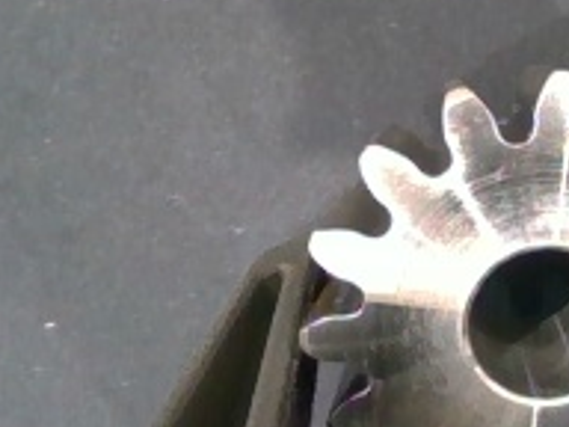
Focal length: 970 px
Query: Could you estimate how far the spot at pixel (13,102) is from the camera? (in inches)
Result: The camera is 5.7 inches from the spot at pixel (13,102).
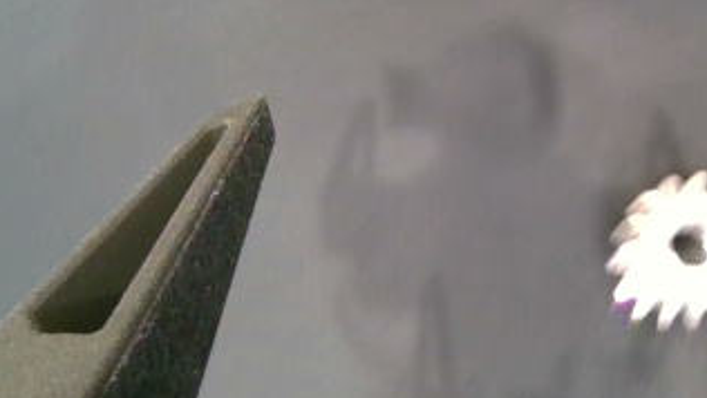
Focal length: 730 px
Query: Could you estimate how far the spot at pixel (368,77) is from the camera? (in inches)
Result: The camera is 10.3 inches from the spot at pixel (368,77).
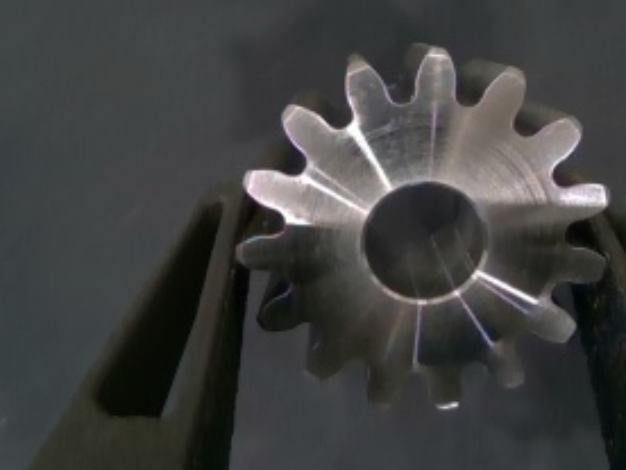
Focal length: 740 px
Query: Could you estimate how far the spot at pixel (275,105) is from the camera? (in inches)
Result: The camera is 6.8 inches from the spot at pixel (275,105).
